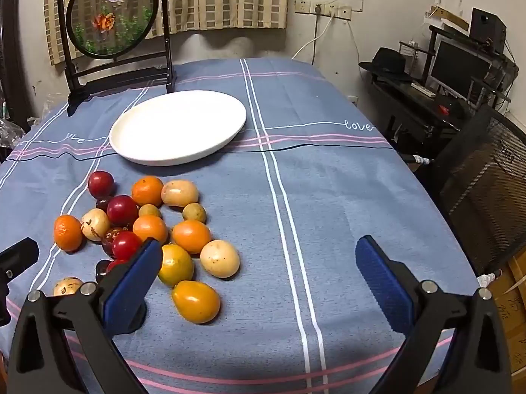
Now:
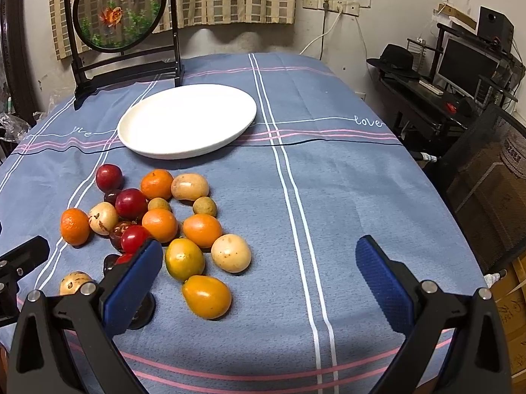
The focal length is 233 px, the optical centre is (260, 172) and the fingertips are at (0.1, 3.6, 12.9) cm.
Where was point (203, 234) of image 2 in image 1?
[192, 240]
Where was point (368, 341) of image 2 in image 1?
[358, 345]
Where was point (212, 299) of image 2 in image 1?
[201, 304]
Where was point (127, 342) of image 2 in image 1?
[120, 346]
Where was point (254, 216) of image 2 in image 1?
[243, 222]
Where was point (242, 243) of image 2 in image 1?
[230, 249]
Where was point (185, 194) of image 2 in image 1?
[175, 200]
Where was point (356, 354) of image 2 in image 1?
[347, 357]
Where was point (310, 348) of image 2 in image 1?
[298, 352]
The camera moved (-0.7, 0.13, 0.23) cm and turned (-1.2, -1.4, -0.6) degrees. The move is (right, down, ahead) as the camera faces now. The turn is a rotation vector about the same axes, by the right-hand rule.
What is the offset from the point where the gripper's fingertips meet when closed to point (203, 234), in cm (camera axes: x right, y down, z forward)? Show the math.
Match in image 1: (192, 240)
Lens distortion: small
Corrected for the turn = (192, 240) rotated by (1.2, 1.4, 0.6) degrees = (198, 234)
Parallax in x = 198 - 203 = -5 px, too small to triangulate
Estimated depth ≈ 21.6 cm
Right of the camera ≈ -5.5 cm
Down from the camera ≈ 6.1 cm
From the fingertips = (right, down, depth) - fingertips = (-5.5, 6.1, 21.6) - (0.1, 3.6, 12.9) = (-5.6, 2.5, 8.7) cm
Between the fingers? no
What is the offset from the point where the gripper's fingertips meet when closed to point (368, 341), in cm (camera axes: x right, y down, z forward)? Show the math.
Match in image 1: (358, 345)
Lens distortion: too large to triangulate
Estimated depth ≈ 14.4 cm
Right of the camera ≈ 9.3 cm
Down from the camera ≈ 14.6 cm
From the fingertips = (right, down, depth) - fingertips = (9.3, 14.6, 14.4) - (0.1, 3.6, 12.9) = (9.2, 11.0, 1.5) cm
Between the fingers? no
